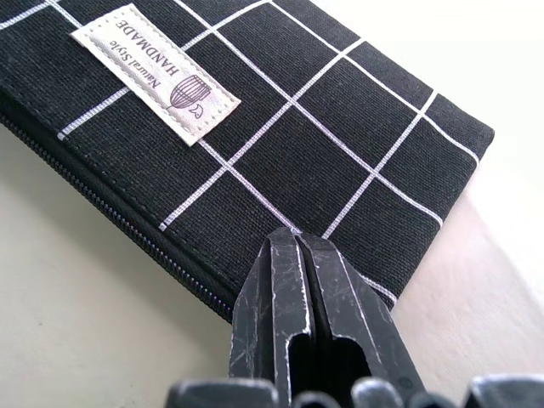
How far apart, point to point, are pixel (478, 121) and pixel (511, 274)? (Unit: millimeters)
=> 73 millimeters
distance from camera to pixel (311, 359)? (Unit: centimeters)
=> 6.0 centimeters
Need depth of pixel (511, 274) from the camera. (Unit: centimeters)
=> 12.4 centimeters
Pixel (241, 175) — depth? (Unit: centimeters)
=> 10.6 centimeters
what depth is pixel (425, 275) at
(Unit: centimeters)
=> 12.4 centimeters
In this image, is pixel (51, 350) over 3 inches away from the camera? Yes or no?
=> Yes
